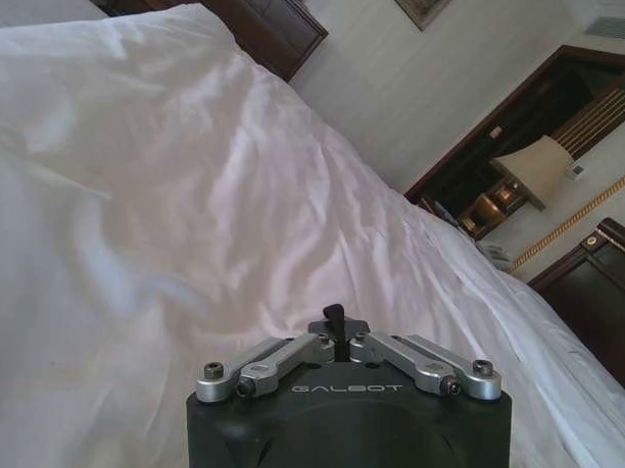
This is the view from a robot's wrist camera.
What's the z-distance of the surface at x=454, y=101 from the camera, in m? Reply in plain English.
3.43 m.
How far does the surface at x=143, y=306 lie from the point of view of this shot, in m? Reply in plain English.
Roughly 0.27 m.
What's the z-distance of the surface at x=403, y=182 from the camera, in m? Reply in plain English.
Its depth is about 3.78 m.
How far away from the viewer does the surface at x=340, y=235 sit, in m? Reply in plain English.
The depth is 0.66 m.
